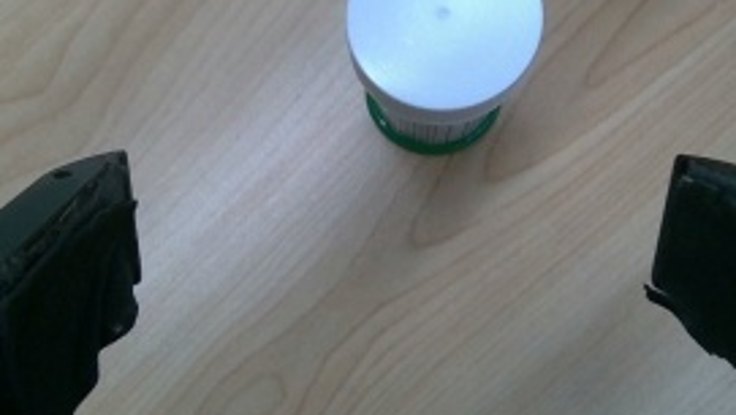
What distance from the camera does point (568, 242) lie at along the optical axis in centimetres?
16.5

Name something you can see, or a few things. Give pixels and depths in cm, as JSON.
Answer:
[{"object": "jar", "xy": [446, 31], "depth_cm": 11.8}]

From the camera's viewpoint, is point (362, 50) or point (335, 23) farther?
point (335, 23)

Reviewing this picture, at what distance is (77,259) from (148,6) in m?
0.13

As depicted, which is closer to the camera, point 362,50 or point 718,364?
point 362,50

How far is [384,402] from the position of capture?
16.5 centimetres

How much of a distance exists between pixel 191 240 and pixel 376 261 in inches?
2.17

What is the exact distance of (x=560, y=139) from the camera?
0.552 feet

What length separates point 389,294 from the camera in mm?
168

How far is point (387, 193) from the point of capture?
17.0cm

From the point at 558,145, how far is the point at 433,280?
5.2 cm

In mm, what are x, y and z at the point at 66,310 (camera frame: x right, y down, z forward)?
(-38, 13, 73)

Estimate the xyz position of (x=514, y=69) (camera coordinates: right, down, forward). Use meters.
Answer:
(0.029, -0.028, 0.117)

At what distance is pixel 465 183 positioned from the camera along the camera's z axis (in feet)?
0.56

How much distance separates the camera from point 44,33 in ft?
0.60

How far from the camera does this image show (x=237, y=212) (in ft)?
0.57

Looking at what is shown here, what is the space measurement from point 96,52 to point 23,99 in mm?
28
